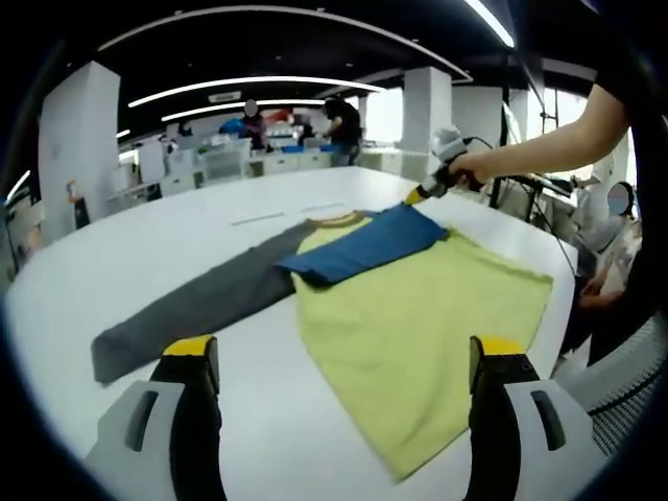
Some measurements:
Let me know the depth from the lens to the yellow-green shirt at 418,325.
Roughly 212 millimetres.

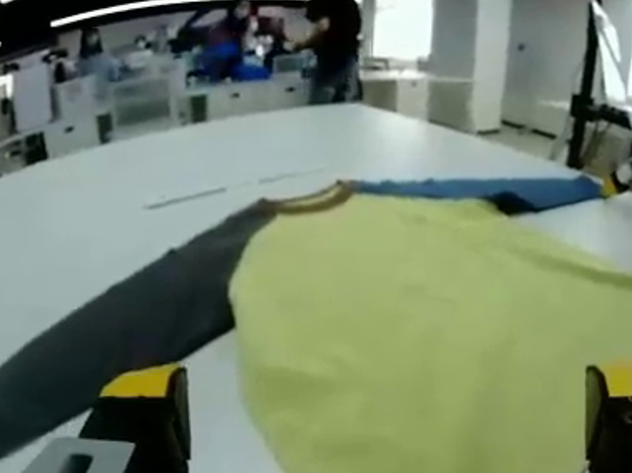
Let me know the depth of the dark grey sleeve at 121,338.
Roughly 251 millimetres.

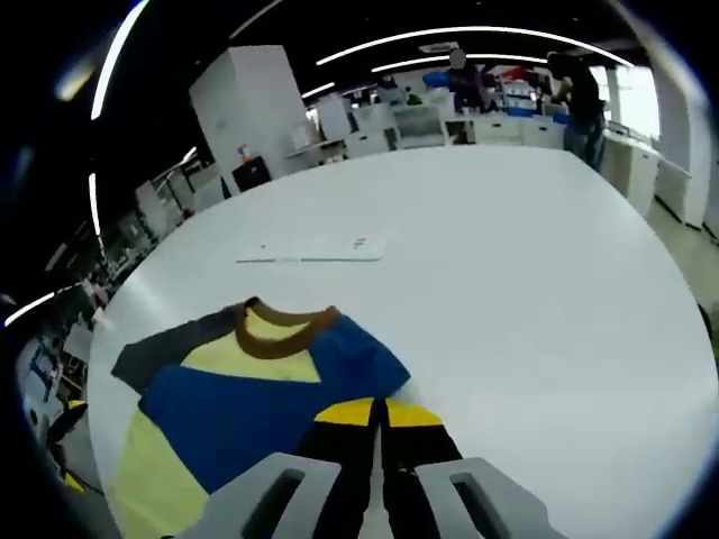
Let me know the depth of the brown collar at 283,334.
Roughly 217 millimetres.

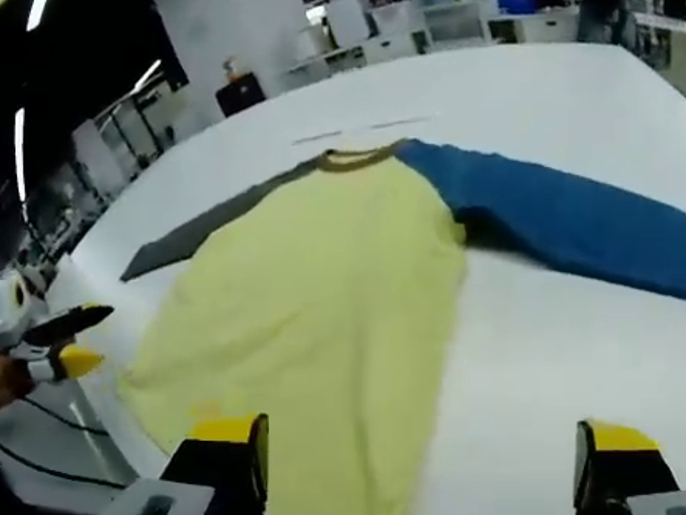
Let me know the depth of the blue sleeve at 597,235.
Roughly 191 millimetres.

